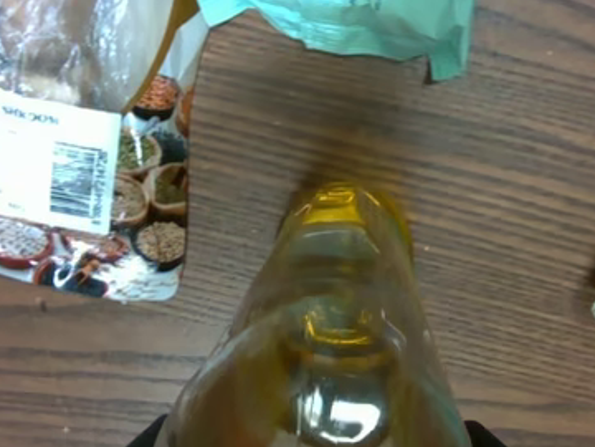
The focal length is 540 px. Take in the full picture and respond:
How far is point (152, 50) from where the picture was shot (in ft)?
0.52

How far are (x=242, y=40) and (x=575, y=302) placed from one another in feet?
0.47

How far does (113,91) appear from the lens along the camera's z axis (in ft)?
0.52

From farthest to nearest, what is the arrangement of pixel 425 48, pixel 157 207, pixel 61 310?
1. pixel 61 310
2. pixel 157 207
3. pixel 425 48

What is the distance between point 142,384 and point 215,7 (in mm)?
138

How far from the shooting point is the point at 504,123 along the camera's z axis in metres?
0.17

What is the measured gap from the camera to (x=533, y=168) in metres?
0.17

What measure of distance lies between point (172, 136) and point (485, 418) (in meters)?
0.15

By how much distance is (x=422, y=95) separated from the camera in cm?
17.0

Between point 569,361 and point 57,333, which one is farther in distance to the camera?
point 57,333

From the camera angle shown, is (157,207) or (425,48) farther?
(157,207)

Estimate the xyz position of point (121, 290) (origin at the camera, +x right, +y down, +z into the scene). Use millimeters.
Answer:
(-60, 23, 187)

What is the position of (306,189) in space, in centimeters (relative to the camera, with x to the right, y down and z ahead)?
(0.3, -1.1, 18.2)

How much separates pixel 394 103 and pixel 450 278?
6.3cm

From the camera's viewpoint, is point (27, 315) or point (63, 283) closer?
point (63, 283)

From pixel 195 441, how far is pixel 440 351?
13.0cm

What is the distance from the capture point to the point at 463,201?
0.578ft

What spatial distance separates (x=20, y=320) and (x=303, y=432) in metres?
0.17

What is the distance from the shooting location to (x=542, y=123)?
0.549 feet

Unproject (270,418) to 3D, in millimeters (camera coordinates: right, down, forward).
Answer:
(-4, 30, 82)

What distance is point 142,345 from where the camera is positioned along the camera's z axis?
0.20m

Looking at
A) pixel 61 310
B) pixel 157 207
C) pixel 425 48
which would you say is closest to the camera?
pixel 425 48

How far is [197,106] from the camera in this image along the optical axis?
0.588 ft
